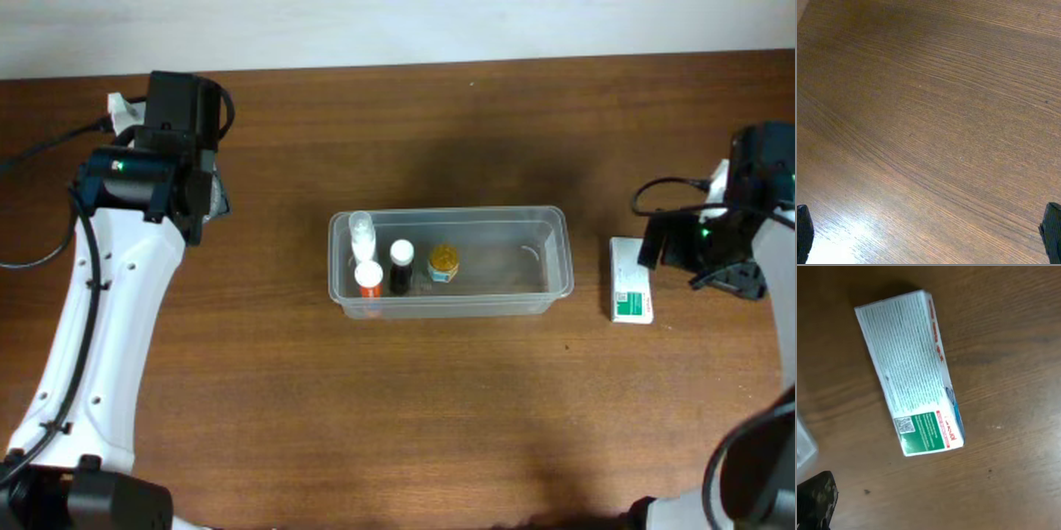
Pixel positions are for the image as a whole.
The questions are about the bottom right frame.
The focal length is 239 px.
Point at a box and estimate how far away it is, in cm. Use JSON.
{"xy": [913, 372], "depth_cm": 17.3}
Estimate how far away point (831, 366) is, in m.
0.205
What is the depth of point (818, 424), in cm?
22.2
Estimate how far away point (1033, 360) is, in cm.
19.9
